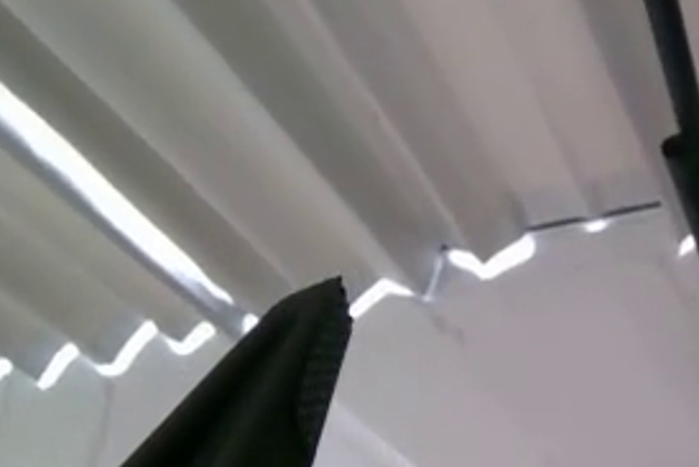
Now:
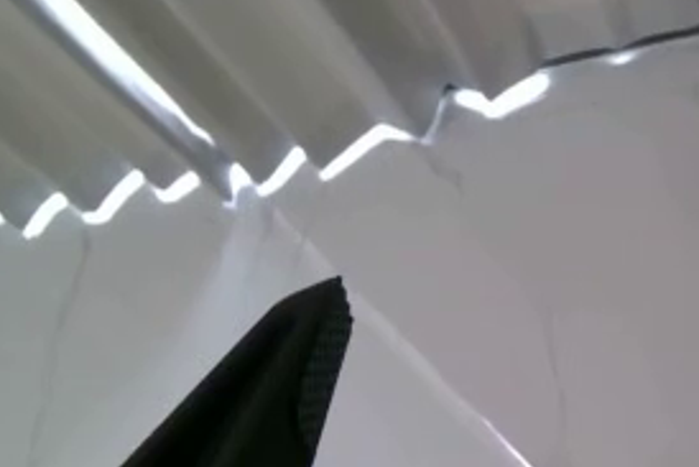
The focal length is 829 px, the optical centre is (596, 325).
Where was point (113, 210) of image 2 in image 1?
[128, 361]
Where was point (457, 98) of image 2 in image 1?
[452, 258]
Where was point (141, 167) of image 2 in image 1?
[155, 320]
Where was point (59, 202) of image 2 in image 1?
[71, 353]
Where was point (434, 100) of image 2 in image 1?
[432, 261]
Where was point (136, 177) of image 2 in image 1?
[149, 329]
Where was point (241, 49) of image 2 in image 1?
[261, 227]
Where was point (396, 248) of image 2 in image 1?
[407, 399]
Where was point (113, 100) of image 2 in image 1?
[141, 270]
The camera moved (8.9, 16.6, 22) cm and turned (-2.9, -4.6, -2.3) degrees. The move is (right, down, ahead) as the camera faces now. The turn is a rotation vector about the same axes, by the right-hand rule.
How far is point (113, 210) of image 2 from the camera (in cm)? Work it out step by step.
Same point in image 1: (128, 361)
Lens distortion: small
Corrected for the turn = (128, 361) rotated by (2.9, 4.6, 2.3) degrees = (212, 302)
Shift in x = 212 - 113 = 99 px
Pixels from centre = 212 - 596 = -384 px
Depth = (focal length · move right - pixels from centre · move ahead) / shift = (829 · 8.9 - (-384) · 22) / 99 = (7378.1 - (-8448)) / 99 = 15826.1 / 99 = 159.9 cm
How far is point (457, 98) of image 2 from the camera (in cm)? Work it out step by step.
Same point in image 1: (452, 258)
Lens distortion: small
Corrected for the turn = (452, 258) rotated by (2.9, 4.6, 2.3) degrees = (523, 212)
Shift in y = 212 - 98 = 114 px
Pixels from centre = 212 - 325 = -113 px
Depth = (focal length · move down - pixels from centre · move ahead) / shift = (829 · 16.6 - (-113) · 22) / 114 = (13761.4 - (-2486)) / 114 = 16247.4 / 114 = 142.5 cm
